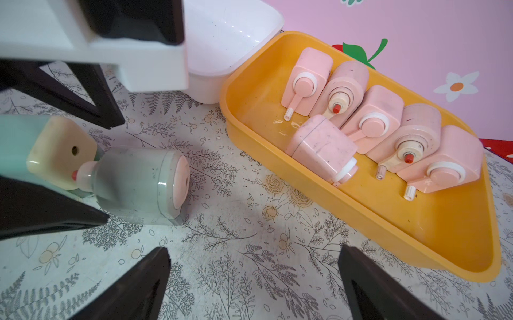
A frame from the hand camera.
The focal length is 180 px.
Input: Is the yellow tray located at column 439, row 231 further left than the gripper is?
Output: No
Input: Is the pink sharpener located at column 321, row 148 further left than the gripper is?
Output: No
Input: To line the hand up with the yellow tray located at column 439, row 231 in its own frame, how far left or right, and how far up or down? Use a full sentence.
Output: The sideways and vertical offset from the gripper's axis to the yellow tray located at column 439, row 231 is 25.3 centimeters to the right and 10.7 centimeters down.
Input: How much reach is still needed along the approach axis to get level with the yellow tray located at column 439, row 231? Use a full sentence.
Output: Projected onto the approach axis, the distance from the fingertips to the yellow tray located at column 439, row 231 comes to 11.7 centimeters.
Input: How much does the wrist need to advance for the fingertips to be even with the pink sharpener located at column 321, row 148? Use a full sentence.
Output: Projected onto the approach axis, the distance from the fingertips to the pink sharpener located at column 321, row 148 comes to 11.8 centimeters.
